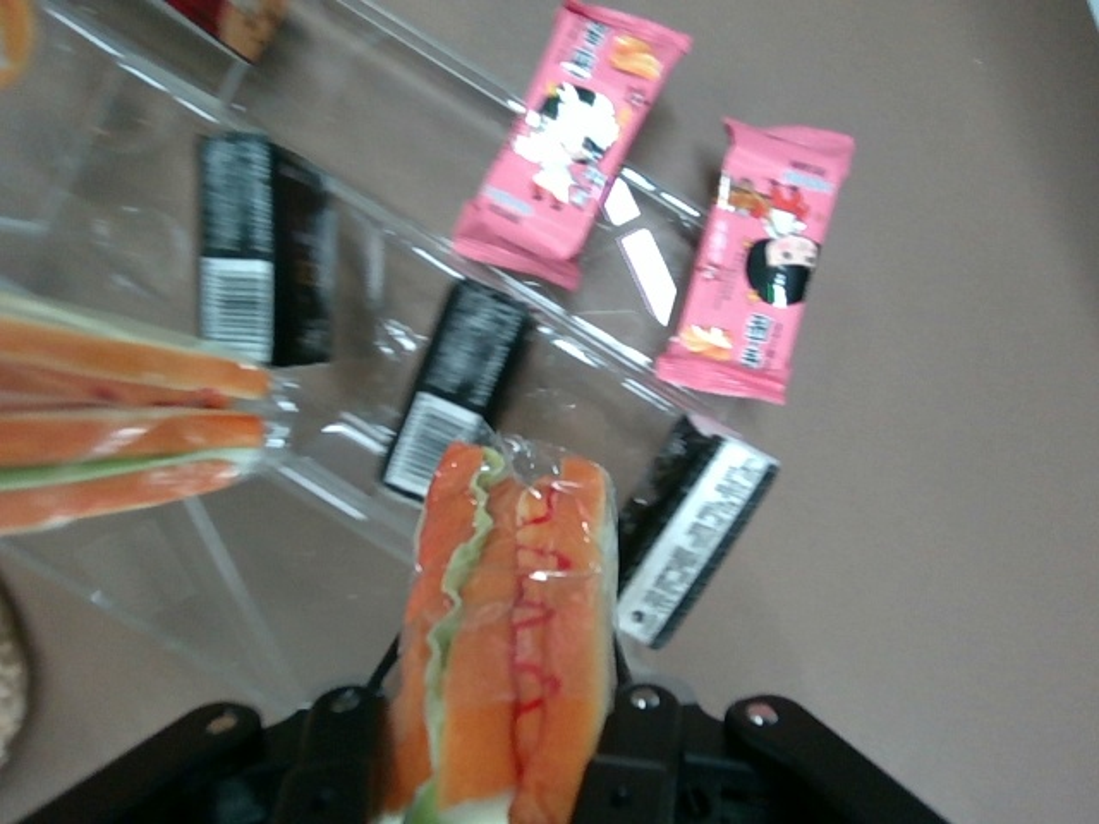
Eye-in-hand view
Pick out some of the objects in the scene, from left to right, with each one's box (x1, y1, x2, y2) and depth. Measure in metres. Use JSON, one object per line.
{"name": "clear plastic tray", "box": [0, 0, 728, 709], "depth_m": 0.370}
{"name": "black snack box", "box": [199, 132, 335, 367], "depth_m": 0.209}
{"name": "black snack box", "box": [383, 280, 531, 500], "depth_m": 0.209}
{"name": "pink snack packet", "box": [453, 0, 690, 290], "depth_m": 0.272}
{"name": "black snack box", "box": [616, 417, 778, 649], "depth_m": 0.214}
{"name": "pink snack packet", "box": [656, 118, 855, 403], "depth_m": 0.277}

